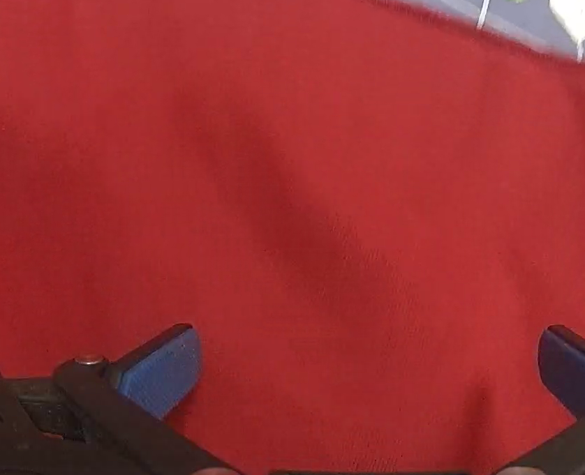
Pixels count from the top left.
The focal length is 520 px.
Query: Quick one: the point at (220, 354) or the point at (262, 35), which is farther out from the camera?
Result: point at (262, 35)
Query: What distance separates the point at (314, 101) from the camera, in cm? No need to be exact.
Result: 23
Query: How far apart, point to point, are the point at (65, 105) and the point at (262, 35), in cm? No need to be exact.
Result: 10
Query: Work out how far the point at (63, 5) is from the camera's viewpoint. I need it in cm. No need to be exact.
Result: 22
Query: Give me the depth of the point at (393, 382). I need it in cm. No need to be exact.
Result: 19
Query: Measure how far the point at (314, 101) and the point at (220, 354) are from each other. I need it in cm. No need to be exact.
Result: 12
